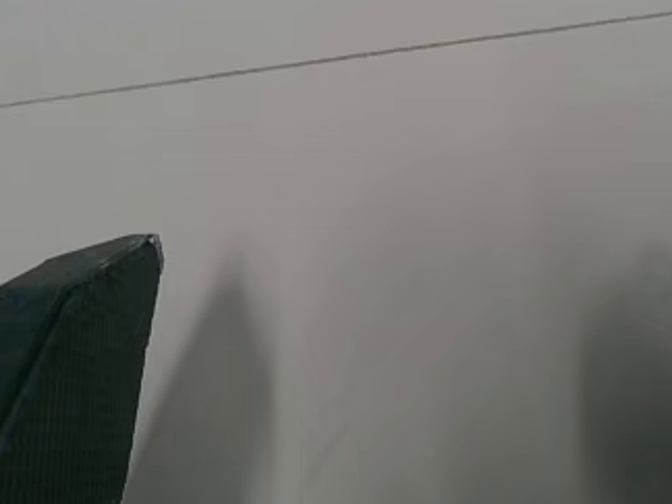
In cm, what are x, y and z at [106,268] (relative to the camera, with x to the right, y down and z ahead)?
(-2.3, 0.2, 8.3)

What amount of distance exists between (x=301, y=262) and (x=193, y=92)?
0.169 ft

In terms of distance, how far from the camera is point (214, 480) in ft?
0.34

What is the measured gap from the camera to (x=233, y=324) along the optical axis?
117 millimetres

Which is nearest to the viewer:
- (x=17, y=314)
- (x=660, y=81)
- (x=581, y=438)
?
(x=17, y=314)

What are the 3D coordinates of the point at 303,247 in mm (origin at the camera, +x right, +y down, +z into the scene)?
(-5, -1, 123)

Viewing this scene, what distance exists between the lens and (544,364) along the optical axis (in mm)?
103

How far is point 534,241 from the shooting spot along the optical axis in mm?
115

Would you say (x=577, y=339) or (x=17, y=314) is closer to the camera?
(x=17, y=314)

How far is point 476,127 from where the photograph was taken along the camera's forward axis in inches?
5.22

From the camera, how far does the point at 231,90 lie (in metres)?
0.15

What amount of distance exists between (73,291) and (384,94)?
80 millimetres

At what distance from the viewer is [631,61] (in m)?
0.13

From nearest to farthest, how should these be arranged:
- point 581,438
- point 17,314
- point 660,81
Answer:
1. point 17,314
2. point 581,438
3. point 660,81

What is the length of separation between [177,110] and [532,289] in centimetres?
7.8

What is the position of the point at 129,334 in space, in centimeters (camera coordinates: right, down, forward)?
(-2.2, 0.9, 8.9)

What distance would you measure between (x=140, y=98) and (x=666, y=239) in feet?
0.33

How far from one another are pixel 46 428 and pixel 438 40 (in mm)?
104

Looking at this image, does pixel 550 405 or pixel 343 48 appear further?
pixel 343 48

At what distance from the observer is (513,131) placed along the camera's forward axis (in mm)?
130

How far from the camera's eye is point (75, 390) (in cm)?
7.4

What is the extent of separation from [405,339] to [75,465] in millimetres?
49

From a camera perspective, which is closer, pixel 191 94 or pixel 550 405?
pixel 550 405
